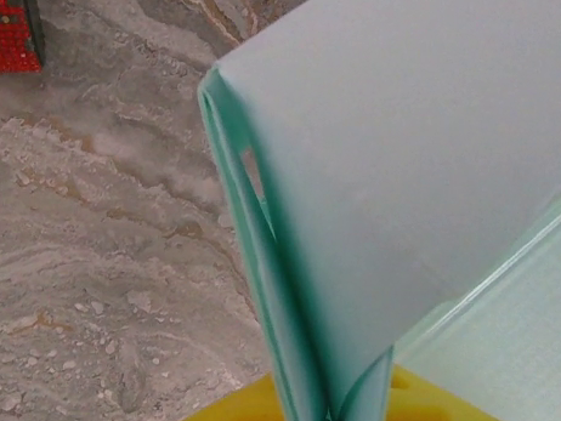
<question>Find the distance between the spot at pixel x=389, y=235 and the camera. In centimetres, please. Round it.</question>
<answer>6 cm from the camera.</answer>
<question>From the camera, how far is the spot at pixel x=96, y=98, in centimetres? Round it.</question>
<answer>19 cm.</answer>
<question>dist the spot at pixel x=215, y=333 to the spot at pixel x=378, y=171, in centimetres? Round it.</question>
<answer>approx 16 cm</answer>
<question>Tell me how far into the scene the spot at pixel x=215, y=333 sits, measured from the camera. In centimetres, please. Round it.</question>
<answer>Its depth is about 21 cm.</answer>
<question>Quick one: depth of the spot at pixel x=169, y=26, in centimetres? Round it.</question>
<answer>The depth is 20 cm.</answer>
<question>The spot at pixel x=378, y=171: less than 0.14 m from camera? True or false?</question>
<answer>true</answer>
